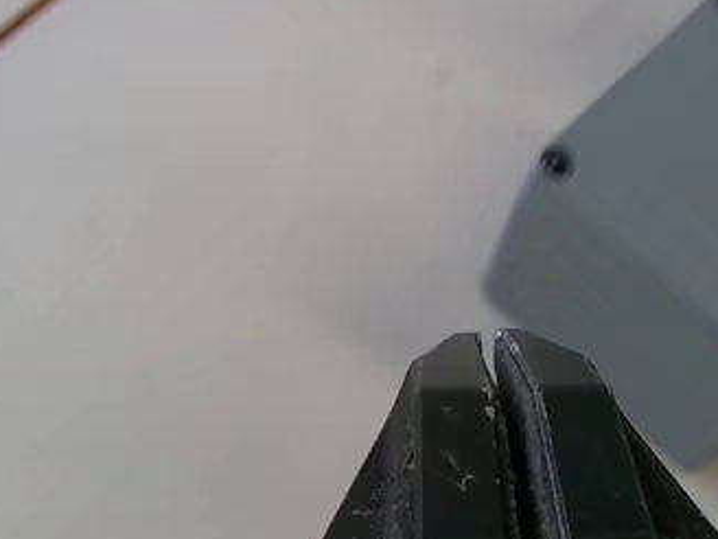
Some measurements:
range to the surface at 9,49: 24 centimeters
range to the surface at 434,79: 24 centimeters
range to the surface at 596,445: 7 centimeters
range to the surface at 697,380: 17 centimeters
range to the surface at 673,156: 17 centimeters
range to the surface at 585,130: 17 centimeters
